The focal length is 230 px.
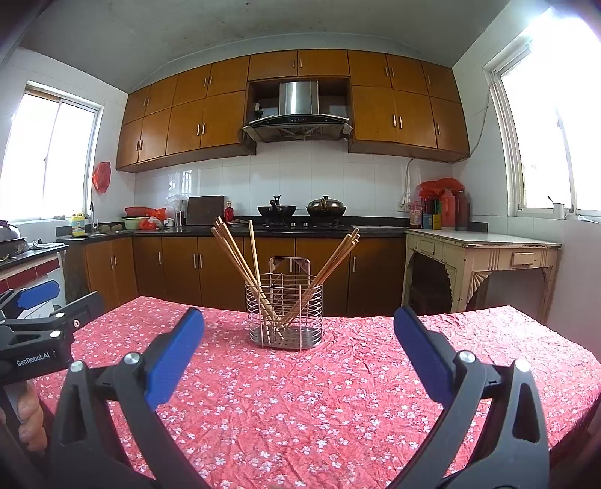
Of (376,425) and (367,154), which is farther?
(367,154)

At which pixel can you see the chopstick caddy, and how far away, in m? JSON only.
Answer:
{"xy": [284, 320], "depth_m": 0.453}

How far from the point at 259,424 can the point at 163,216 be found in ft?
8.01

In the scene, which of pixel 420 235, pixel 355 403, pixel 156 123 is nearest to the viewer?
pixel 355 403

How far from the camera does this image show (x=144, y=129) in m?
1.79

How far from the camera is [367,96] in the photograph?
1.57 metres

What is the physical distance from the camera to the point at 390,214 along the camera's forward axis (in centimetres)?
205.6

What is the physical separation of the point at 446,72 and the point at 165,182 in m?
3.23

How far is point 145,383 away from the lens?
5.6cm

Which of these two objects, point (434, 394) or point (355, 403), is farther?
point (355, 403)

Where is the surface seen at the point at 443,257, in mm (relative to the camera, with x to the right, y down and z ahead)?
(655, 56, 907)

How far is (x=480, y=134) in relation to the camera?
4.363 ft

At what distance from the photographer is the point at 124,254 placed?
163.1cm

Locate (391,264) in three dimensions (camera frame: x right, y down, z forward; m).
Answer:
(0.653, 0.135, 1.552)

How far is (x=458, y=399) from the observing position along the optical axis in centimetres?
4.6

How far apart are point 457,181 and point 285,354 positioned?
2.23 meters

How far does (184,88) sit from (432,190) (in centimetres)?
257.6

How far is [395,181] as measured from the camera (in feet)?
6.60
